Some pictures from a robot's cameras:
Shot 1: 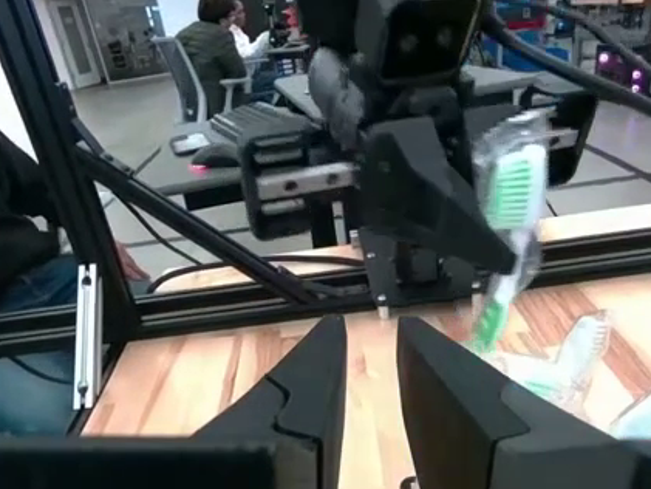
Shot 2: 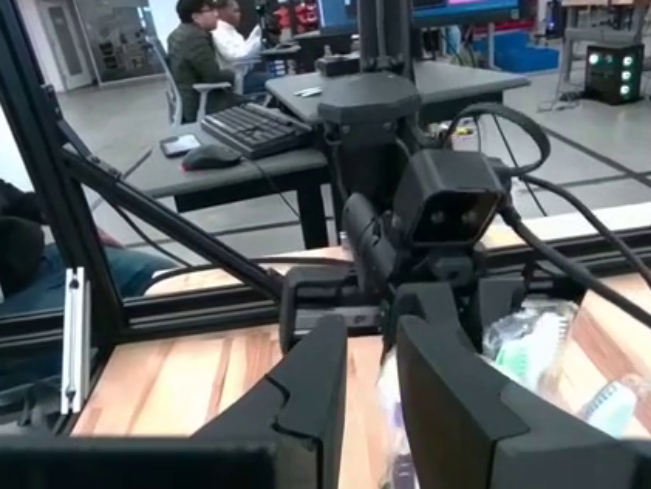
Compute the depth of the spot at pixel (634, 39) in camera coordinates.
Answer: 4226 mm
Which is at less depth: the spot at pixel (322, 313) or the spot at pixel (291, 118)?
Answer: The spot at pixel (322, 313)
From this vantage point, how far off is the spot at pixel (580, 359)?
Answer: 469 mm
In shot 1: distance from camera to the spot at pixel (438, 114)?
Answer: 237 mm
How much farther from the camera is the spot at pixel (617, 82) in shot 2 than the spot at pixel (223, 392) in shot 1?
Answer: 3803 mm
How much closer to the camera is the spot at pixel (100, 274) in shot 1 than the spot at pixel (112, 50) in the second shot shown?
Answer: 4370 mm
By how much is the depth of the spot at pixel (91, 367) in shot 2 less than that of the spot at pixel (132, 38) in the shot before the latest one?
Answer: 4399 mm
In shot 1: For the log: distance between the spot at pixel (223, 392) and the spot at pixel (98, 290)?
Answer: 182 mm
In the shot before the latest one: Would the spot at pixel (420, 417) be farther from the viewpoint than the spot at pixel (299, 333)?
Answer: No
